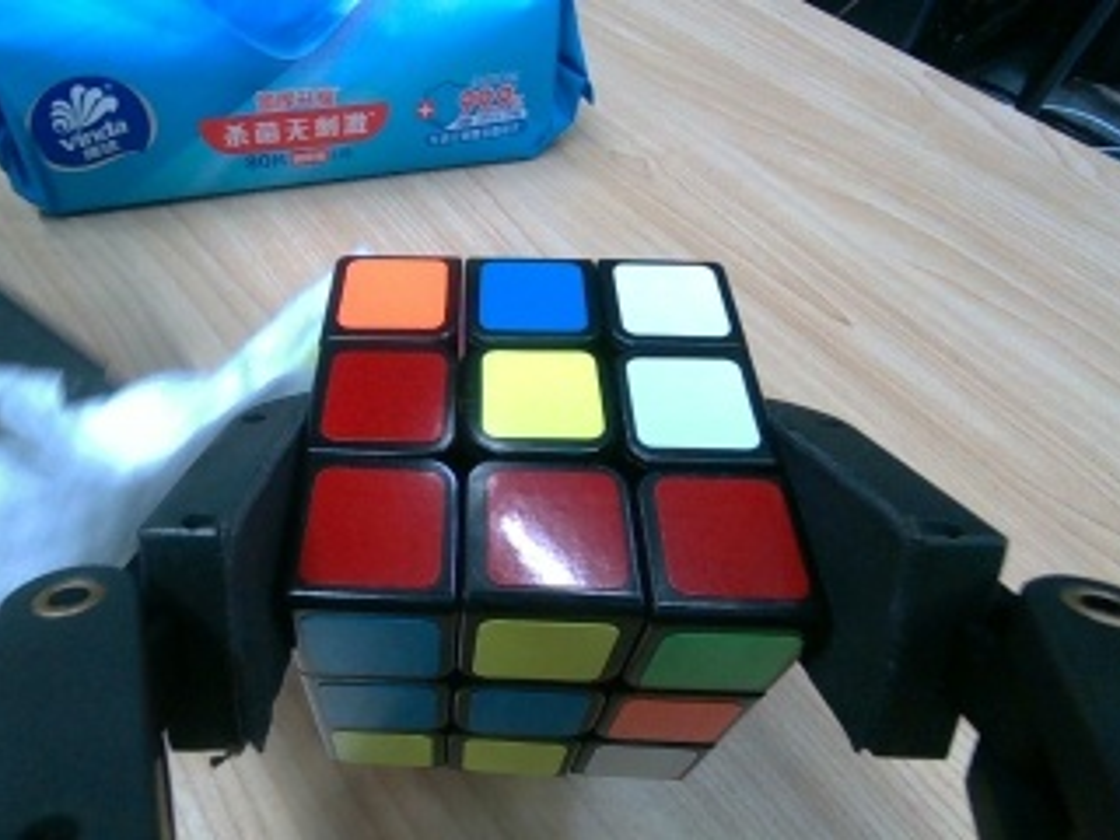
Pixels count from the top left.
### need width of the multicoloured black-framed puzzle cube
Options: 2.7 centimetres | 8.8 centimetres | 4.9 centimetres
4.9 centimetres

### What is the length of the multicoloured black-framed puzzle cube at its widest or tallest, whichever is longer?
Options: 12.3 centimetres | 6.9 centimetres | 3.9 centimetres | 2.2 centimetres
6.9 centimetres

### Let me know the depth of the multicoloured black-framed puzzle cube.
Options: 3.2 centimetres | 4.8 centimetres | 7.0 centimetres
7.0 centimetres

